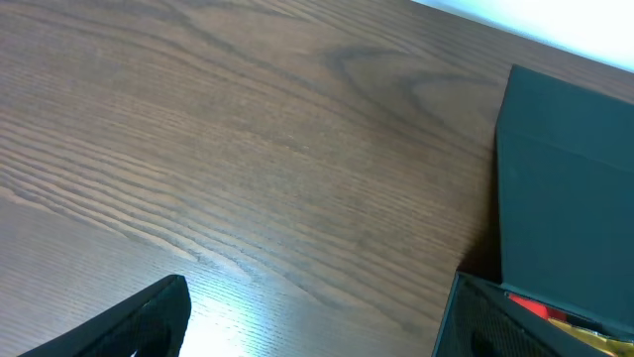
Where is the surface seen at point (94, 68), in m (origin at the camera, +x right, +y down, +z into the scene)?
(-0.248, -0.122, 0.352)

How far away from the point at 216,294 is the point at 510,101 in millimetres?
383

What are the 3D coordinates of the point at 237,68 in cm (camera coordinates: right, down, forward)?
(-9.2, -12.2, 35.7)

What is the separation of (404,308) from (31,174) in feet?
1.365

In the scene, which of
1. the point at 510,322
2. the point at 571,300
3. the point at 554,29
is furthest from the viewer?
the point at 554,29

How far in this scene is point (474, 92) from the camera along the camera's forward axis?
36.4cm

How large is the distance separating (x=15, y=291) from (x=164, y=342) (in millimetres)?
363

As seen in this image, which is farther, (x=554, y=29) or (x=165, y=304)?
(x=554, y=29)

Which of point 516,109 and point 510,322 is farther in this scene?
point 516,109

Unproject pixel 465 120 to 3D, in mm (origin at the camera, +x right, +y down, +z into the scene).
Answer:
(163, -66, 359)

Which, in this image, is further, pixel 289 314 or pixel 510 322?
pixel 289 314

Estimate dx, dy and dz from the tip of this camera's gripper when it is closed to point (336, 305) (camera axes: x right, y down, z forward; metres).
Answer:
(0.018, 0.096, 0.235)

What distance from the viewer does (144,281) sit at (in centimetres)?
32.6

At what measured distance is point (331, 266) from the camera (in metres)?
0.335

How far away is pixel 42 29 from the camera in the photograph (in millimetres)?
355

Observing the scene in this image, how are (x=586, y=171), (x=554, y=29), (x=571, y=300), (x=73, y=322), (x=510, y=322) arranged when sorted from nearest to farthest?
(x=510, y=322) → (x=571, y=300) → (x=73, y=322) → (x=586, y=171) → (x=554, y=29)

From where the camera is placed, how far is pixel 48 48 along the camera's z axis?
35.3 centimetres

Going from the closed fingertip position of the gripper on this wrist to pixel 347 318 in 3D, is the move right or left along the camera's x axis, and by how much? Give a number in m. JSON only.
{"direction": "right", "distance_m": 0.029}

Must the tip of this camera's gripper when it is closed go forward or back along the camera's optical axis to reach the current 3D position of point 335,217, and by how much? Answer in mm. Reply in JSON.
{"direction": "forward", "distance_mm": 246}

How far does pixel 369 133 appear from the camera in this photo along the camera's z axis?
1.159 ft

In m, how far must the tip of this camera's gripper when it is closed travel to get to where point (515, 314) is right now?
0.051

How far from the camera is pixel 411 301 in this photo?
33.3cm

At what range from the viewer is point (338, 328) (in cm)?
32.7

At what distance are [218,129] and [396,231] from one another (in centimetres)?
22.0

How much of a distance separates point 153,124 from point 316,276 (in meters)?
0.238

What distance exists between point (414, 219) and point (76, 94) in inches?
15.38

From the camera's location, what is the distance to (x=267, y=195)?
1.119 ft
